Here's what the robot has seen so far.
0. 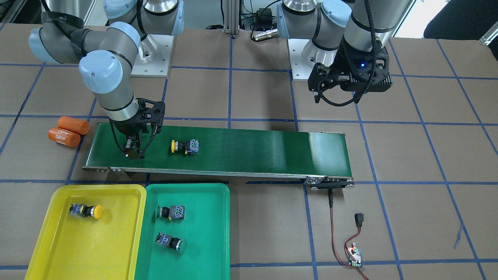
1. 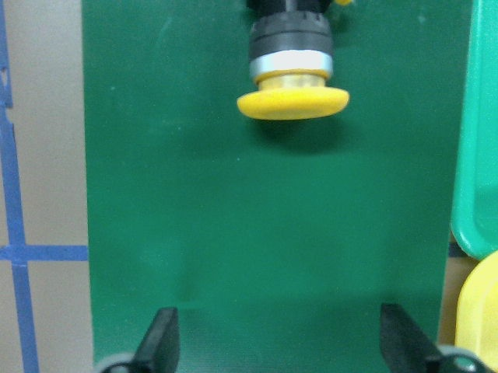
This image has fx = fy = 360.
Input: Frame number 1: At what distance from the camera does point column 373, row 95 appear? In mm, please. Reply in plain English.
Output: It's 141 millimeters away.
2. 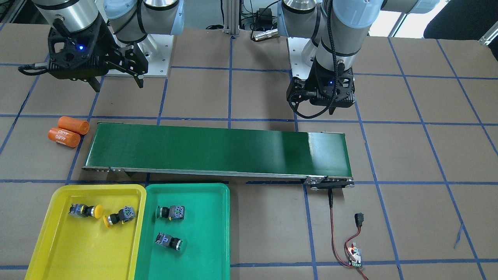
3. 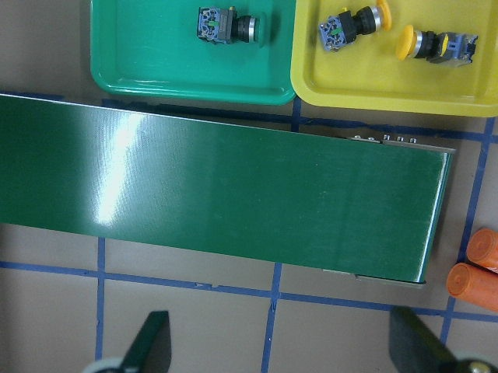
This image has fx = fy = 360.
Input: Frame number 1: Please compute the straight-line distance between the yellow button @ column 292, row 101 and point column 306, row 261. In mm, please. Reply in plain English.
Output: It comes to 69 millimeters.
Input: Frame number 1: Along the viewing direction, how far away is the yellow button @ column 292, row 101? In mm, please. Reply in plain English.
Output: The yellow button @ column 292, row 101 sits about 116 millimeters away.
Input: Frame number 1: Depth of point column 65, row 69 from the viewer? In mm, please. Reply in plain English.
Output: 208 millimeters from the camera.
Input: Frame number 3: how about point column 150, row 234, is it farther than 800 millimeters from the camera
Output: No.
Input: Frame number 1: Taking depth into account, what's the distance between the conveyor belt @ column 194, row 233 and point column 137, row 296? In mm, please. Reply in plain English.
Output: It comes to 37 millimeters.
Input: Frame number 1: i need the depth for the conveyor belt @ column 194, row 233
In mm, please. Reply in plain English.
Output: Approximately 148 millimeters.
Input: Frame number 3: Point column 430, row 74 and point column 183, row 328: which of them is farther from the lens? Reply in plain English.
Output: Point column 183, row 328 lies farther out.
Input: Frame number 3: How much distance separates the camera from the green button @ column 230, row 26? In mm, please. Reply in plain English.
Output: It's roughly 410 millimeters from the lens.
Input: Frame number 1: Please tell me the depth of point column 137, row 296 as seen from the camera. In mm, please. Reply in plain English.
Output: Close to 152 millimeters.
